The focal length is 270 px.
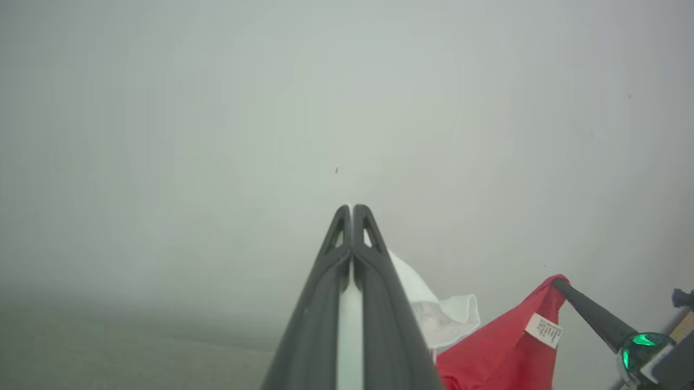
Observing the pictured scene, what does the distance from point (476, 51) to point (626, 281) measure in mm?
777

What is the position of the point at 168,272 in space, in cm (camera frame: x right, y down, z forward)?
(-28.0, 10.1, 40.0)

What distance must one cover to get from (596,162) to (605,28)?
0.260 m

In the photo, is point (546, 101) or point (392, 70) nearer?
point (392, 70)

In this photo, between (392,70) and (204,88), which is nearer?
(204,88)

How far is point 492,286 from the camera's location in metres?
0.594

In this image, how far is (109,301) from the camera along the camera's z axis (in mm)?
390

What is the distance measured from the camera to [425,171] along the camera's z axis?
461 mm

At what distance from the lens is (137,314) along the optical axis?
1.334 ft

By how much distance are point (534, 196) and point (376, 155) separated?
366mm

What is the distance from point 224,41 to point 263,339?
0.487 meters

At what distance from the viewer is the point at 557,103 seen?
476mm

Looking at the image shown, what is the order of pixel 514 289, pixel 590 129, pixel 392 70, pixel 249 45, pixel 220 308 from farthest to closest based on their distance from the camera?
pixel 514 289, pixel 590 129, pixel 220 308, pixel 392 70, pixel 249 45

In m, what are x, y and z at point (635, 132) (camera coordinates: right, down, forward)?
(0.636, -0.167, 0.543)

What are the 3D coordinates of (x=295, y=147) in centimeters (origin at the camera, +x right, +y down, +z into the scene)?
(-7.9, -9.0, 39.3)

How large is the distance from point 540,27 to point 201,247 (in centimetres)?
66.2

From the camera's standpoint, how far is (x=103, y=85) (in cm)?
31.0

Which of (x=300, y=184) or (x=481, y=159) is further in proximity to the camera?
(x=481, y=159)

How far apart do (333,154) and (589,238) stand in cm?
67.3

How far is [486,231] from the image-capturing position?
1.765 feet

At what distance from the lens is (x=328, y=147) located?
405 millimetres

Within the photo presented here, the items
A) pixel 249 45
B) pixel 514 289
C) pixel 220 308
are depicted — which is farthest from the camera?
pixel 514 289

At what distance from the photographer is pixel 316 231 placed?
0.443 m
